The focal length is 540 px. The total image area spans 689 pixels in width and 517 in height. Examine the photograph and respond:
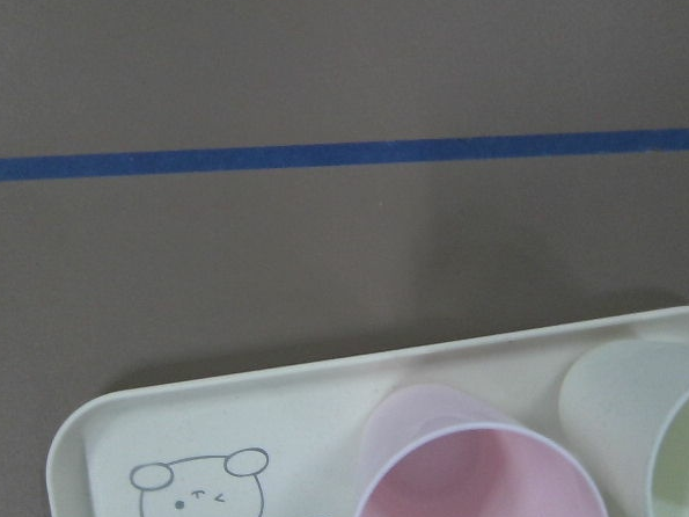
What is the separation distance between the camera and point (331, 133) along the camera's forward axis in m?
0.23

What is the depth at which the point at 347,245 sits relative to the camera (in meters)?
0.24

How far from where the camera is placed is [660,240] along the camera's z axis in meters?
0.24

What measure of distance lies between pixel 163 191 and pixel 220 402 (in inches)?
3.71

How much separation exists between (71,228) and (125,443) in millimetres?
95

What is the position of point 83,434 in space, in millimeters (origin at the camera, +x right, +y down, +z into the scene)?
(-111, 75, 229)

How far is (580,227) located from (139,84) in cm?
20.3

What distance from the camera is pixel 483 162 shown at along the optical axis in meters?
0.24

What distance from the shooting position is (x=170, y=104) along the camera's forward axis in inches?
9.10

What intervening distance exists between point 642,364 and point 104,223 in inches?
8.68

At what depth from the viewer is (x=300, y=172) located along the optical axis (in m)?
0.23

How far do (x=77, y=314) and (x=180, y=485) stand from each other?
8.6 cm

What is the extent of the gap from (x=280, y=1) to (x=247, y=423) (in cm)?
18.3

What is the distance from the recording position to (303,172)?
234 millimetres

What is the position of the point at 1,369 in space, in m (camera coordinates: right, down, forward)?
(-0.147, 0.048, 0.230)

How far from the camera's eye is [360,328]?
236 mm

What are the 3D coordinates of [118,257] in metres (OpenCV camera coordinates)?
(-0.097, 0.000, 0.232)

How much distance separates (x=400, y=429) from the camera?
0.20m
